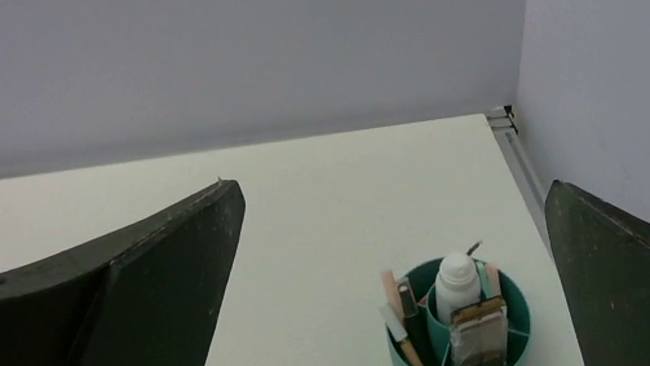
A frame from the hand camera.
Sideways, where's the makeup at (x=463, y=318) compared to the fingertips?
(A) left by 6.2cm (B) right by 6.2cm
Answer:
(B)
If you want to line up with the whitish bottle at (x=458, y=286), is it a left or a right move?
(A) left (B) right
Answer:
(B)
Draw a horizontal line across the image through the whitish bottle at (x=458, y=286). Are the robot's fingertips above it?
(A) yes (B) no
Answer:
(A)
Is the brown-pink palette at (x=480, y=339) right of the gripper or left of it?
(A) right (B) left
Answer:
(A)
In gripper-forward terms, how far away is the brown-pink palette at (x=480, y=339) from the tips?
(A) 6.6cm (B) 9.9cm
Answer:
(A)
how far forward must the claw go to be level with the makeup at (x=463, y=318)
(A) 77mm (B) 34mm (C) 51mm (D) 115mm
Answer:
(A)
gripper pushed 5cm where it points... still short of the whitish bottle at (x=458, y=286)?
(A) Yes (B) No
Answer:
(A)
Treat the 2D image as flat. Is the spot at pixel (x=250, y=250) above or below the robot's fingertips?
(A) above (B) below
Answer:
(B)
